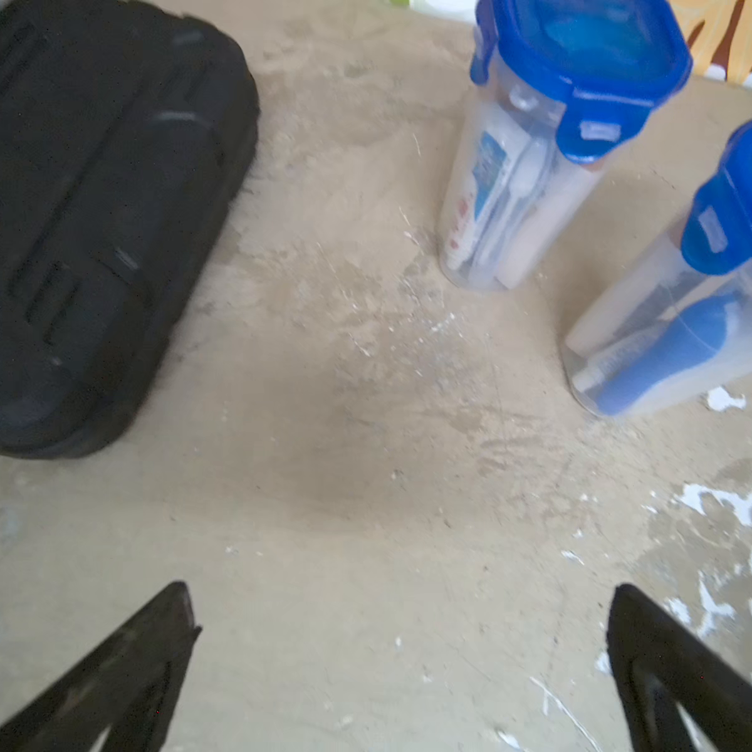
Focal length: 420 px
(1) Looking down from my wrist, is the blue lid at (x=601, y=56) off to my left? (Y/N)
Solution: N
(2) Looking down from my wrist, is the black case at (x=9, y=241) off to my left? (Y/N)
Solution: Y
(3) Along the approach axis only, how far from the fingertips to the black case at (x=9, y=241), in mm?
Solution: 127 millimetres
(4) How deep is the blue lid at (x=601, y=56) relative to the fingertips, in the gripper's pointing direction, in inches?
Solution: 5.2 inches
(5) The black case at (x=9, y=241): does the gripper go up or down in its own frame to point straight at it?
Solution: up
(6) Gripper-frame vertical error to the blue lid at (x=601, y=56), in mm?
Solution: 116 millimetres up
